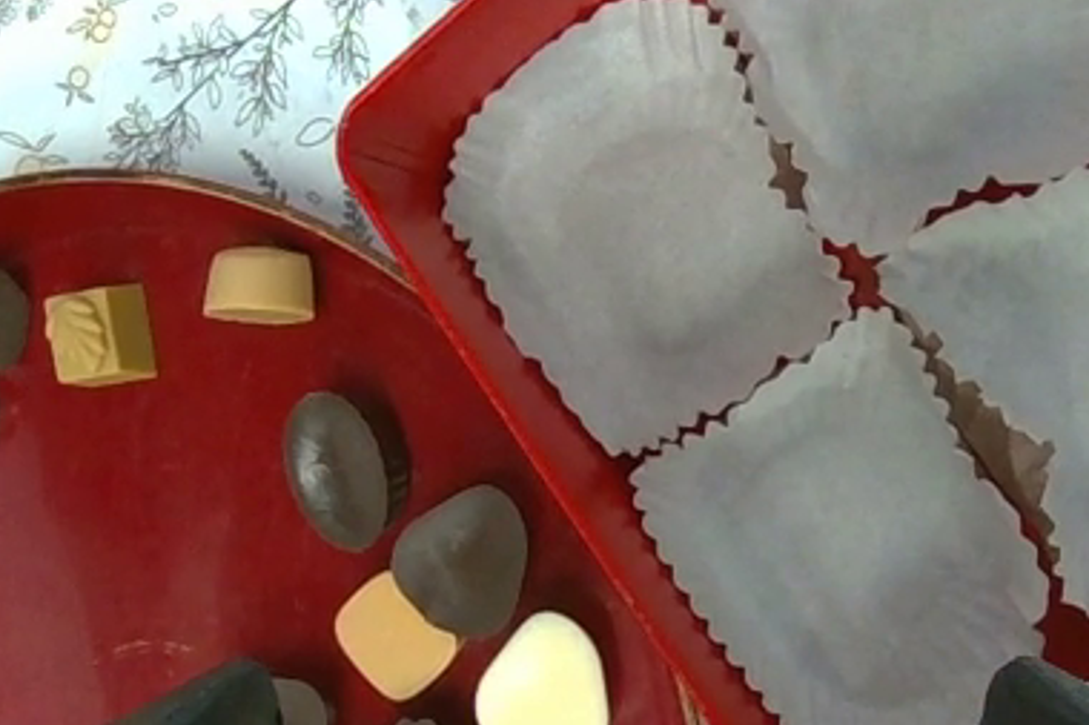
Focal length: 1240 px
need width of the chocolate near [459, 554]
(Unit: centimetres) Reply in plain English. The chocolate near [459, 554] is roughly 3 centimetres across.
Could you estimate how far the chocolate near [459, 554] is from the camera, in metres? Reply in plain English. The chocolate near [459, 554] appears at a camera distance of 0.28 metres.
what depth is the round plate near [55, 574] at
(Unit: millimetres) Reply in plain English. The camera is separated from the round plate near [55, 574] by 329 millimetres.
